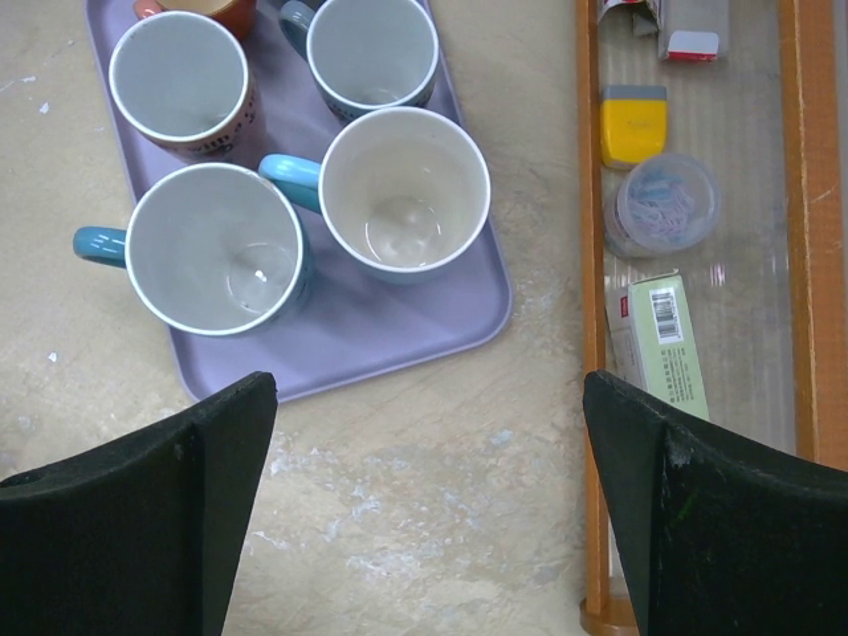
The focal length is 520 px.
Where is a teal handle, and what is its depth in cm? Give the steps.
Location: (96, 244)
Opposite edges: (98, 263), (100, 227)
Span in the image = sqrt((100 - 98)^2 + (263 - 227)^2) = 36 px
Real span: about 1.7 cm
Depth = focal length * real span / span in the image = 520 * 1.7 / 36 = 24.6 cm
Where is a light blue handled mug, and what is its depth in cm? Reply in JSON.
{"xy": [369, 52], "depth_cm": 30.9}
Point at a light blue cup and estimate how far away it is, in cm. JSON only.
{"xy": [399, 188], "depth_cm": 33.1}
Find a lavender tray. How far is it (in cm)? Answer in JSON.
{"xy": [363, 327], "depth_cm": 34.7}
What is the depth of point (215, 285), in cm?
31.6
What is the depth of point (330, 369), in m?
0.344
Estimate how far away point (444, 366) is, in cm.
35.3
